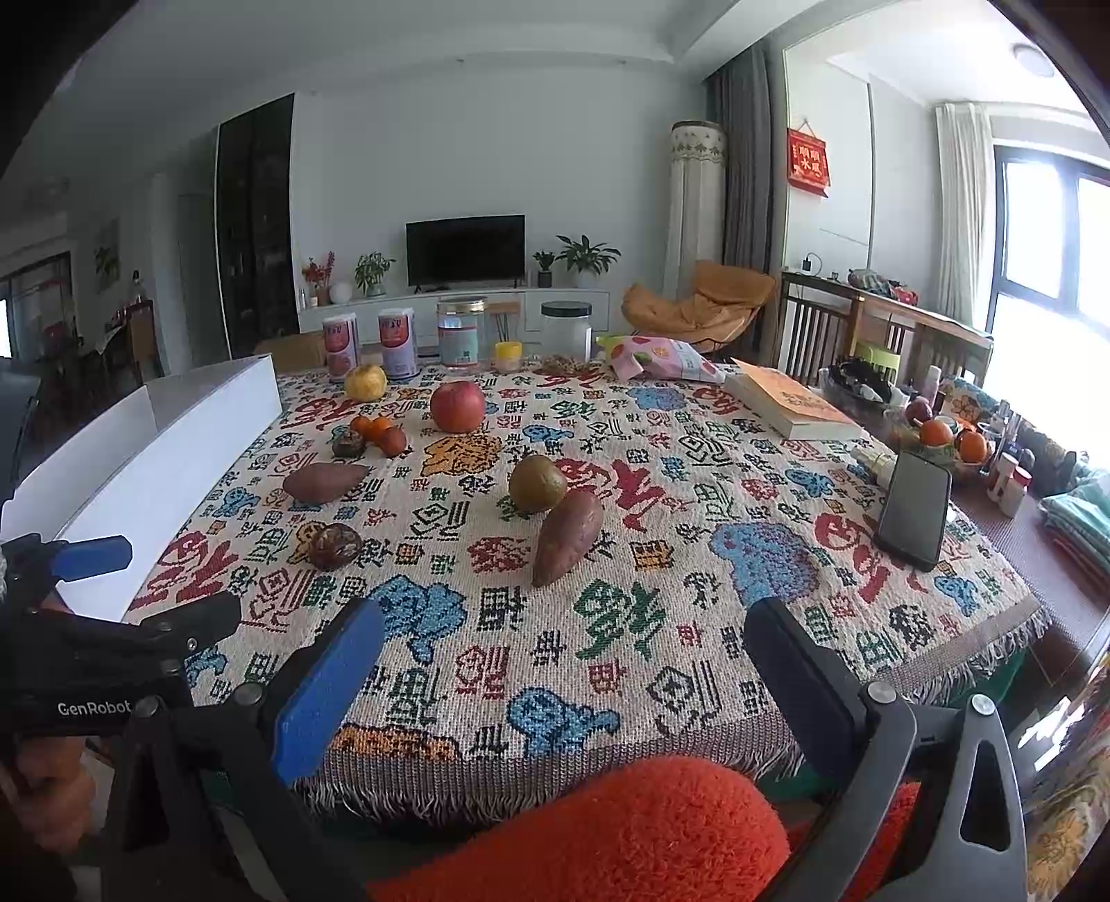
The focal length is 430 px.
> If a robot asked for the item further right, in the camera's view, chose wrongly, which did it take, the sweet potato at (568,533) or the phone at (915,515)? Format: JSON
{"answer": "the sweet potato"}
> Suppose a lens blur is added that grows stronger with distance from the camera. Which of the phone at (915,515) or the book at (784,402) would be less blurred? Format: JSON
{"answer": "the phone"}
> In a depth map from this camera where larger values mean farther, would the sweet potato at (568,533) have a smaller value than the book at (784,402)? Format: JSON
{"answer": "yes"}
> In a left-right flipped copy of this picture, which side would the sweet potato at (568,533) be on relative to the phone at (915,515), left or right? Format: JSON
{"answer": "right"}
